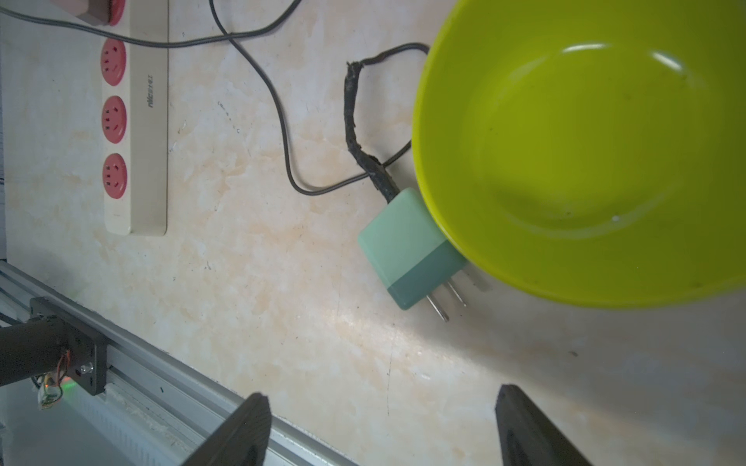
Operator: Would a leftward sideways sweep of the gripper, in the camera's view, be the direction that could clip the strip at pixel (145,181)?
Robot: yes
Operator: With x counting up from the image's left edge, would assigning the plug at pixel (407,246)'s x to the strip at pixel (145,181) by mistake give an x that is too large or too small?
Robot: too large
Operator: Should someone behind the camera, looking the same way, grab the bowl at pixel (565,161) with their left or right hand if they want to reach across their body?
Robot: left
Operator: Suppose a sound pulse were emitted from the camera. Which would it hit sooner, the strip at pixel (145,181) or the plug at pixel (407,246)?
Robot: the plug
